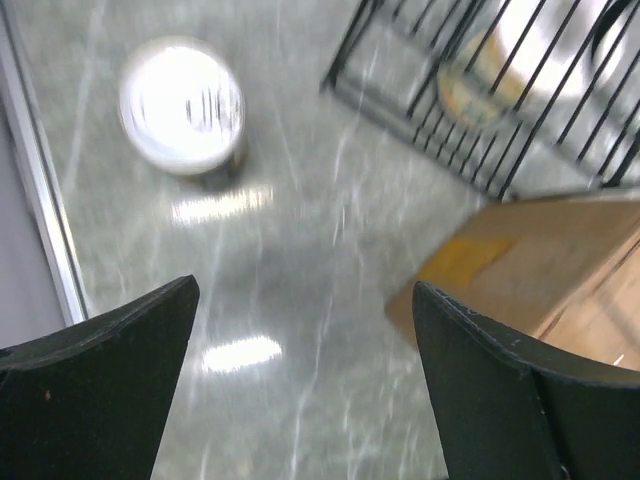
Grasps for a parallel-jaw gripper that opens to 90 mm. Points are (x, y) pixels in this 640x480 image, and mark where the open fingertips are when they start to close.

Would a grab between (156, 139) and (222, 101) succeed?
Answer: No

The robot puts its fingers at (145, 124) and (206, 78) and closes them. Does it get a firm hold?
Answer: No

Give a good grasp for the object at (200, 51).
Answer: [[125, 152], [251, 90]]

